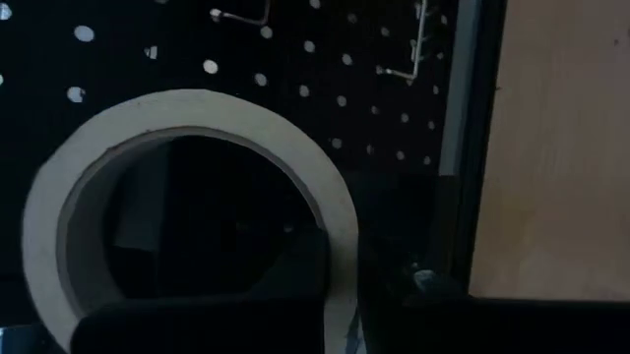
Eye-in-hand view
Could you tell me how far apart the tape roll seen at (197,197) and the point at (3,169) really are?
1. 8.6 cm 2. 4.6 cm
1. 8.6 cm
Checking: how far is the tape roll seen at (197,197) from my camera right now?
1. 37.1 cm 2. 17.8 cm
2. 17.8 cm
Please give distance of the point at (101,37) from the point at (38,89).
1. 12.9 cm 2. 7.1 cm 3. 3.9 cm
3. 3.9 cm
Of the point at (486,99) and the point at (38,89), which lies nearer to the camera?
1. the point at (38,89) 2. the point at (486,99)
1. the point at (38,89)
quick check: the point at (366,120) or the point at (3,169) closer to cam?
1. the point at (3,169) 2. the point at (366,120)
1. the point at (3,169)
Is the point at (298,144) further back in the scene than the point at (101,37)?
1. No 2. Yes
1. No
